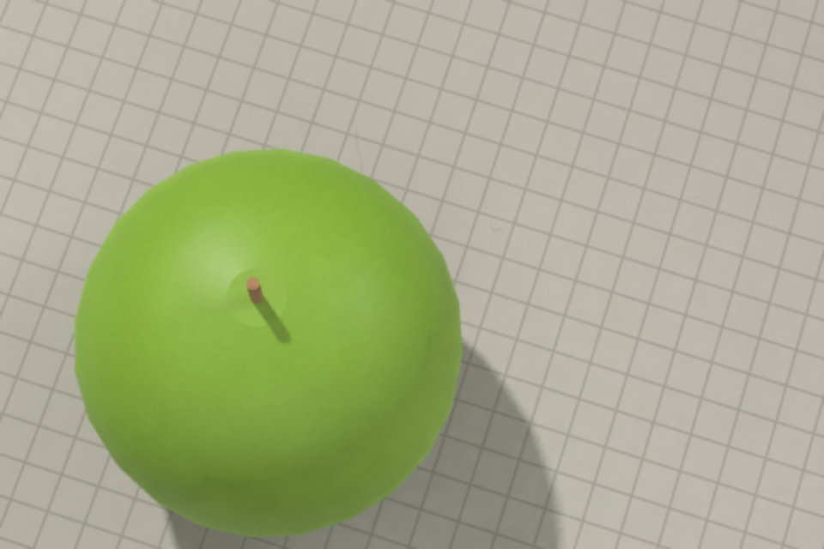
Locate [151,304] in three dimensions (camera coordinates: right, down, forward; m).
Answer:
(-0.050, 0.006, 0.372)

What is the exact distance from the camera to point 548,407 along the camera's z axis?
1.438ft

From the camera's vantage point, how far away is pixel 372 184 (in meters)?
0.396

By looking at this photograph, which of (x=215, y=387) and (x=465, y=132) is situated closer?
(x=215, y=387)

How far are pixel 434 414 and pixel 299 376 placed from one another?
35mm

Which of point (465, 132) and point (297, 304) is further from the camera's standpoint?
point (465, 132)

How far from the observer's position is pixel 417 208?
0.450m

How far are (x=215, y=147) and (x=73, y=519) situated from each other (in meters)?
0.092

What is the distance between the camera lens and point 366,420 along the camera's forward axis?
37.4 centimetres

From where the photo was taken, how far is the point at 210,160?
396 millimetres

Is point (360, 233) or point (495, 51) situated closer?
point (360, 233)

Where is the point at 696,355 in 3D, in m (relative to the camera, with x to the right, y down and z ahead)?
(0.065, 0.018, 0.442)

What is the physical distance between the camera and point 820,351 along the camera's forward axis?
1.450 ft

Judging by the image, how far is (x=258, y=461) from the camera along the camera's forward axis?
37.1cm

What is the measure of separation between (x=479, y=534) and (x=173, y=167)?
0.111 m

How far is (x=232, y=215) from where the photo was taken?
0.376 metres

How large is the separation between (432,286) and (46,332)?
10.4 cm

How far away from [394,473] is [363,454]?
0.014 meters

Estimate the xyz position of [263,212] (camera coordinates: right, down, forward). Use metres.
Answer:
(-0.029, -0.012, 0.376)

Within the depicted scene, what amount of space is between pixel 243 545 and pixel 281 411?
0.072 meters

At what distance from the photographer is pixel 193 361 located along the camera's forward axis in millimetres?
367
